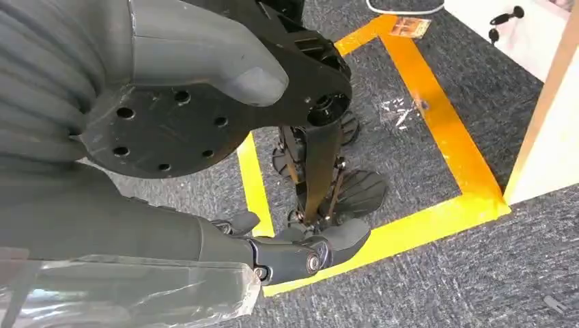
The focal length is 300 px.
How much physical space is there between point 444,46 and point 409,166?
26.9cm

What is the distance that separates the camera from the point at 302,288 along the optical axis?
58.4cm

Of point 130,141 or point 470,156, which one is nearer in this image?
point 130,141

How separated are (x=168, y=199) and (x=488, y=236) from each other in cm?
76.4

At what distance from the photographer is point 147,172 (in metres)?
0.202

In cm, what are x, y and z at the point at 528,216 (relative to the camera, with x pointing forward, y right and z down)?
(45.9, 37.3, 8.0)

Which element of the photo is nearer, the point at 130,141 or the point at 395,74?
the point at 130,141

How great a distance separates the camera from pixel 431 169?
54.9cm

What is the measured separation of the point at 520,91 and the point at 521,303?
353 mm

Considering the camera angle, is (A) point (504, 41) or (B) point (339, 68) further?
(A) point (504, 41)

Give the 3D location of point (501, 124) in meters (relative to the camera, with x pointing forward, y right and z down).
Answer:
(0.517, 0.373, -0.075)

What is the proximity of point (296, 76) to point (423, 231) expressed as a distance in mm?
405

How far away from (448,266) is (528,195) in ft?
0.535

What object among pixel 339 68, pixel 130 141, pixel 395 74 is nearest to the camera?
pixel 130 141

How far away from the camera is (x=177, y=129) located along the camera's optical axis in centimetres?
18.4

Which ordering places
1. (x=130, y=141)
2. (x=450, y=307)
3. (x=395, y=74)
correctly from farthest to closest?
(x=395, y=74), (x=450, y=307), (x=130, y=141)

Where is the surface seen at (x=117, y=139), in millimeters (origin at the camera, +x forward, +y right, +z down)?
(172, -101, -16)

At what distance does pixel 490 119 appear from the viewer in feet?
1.731

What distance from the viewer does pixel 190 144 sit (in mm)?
198

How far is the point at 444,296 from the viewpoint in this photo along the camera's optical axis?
474 mm

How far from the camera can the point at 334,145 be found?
370 mm

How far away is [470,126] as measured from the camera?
0.541 meters

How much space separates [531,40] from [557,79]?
0.349 meters
